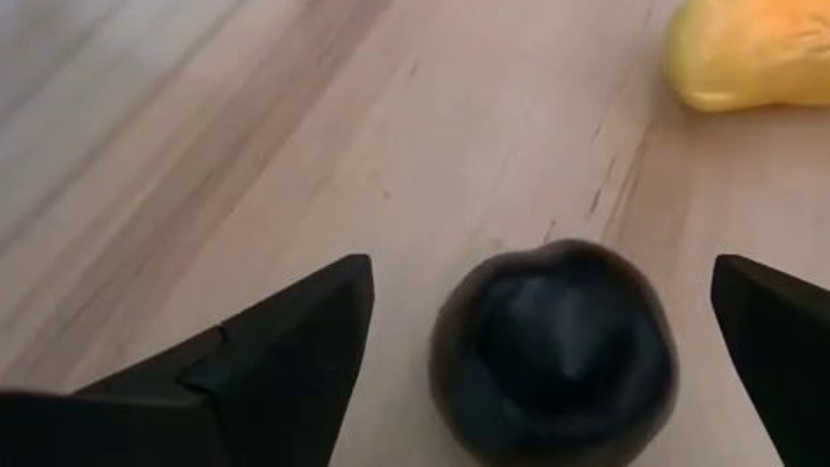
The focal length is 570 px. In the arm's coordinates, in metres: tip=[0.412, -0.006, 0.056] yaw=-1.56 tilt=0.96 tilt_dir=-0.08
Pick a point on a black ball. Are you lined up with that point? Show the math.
Black ball: at (555, 363)
Going straight down, the gripper lands at: (536, 312)
Gap right in the image ≈ 0.004 m
Gap up in the image ≈ -0.011 m
Image right, in the arm's axes = (cos(yaw), sin(yaw)) = (cos(-1.56), sin(-1.56)) = (0.011, -1.000)
Image up, in the arm's axes = (-sin(yaw), cos(yaw)) = (1.000, 0.011)
Move = gap right * image right + gap up * image up = 0.004 * (0.011, -1.000) + (-0.011) * (1.000, 0.011) = (-0.011, -0.004) m
New position = tip + move = (0.412, -0.006) + (-0.011, -0.004) = (0.401, -0.010) m
Length of the move = sqrt((-0.011)^2 + (-0.004)^2) = 0.012 m
Lined up (within 0.02 m)? 0.012 < 0.02, so yes
